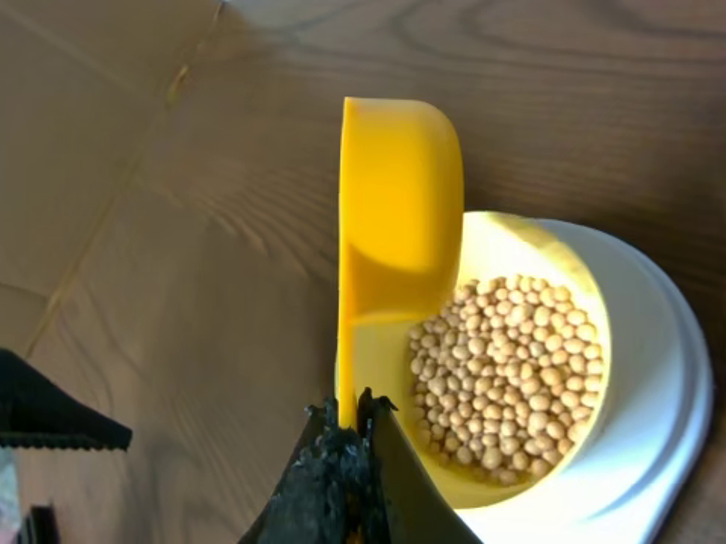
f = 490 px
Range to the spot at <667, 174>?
The camera is 9.9 inches from the spot at <667, 174>.

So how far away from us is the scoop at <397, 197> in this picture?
4.1 inches from the camera.

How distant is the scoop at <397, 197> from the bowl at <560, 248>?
Roughly 3.9 inches.

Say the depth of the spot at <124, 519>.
Maybe 17.5 inches.

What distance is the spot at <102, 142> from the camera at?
That's 31.0 inches.

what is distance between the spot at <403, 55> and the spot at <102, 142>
It comes to 23.1 inches.

